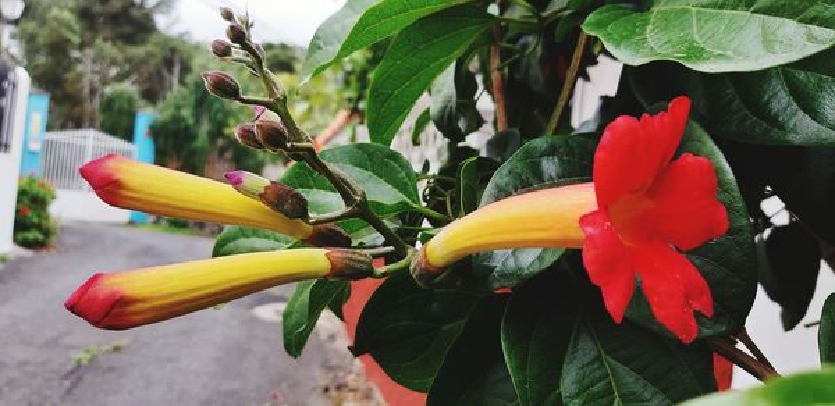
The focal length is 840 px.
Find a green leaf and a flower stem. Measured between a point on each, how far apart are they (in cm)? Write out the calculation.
Green leaf: pixel (718, 252), depth ≈ 23.1 cm
Flower stem: pixel (312, 156), depth ≈ 24.9 cm
Difference across the image ≈ 11.8 cm
Depth difference = 24.9 − 23.1 = 1.8 cm
Straight-line distance = √(difference across the image² + depth difference²) = √(11.8² + 1.8²) = 11.9 cm
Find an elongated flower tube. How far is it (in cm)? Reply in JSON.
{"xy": [615, 220], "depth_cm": 20.6}
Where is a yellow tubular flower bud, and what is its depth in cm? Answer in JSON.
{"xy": [192, 285], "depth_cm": 22.5}
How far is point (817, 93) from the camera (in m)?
0.232
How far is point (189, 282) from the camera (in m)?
0.225
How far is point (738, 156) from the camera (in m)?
0.290
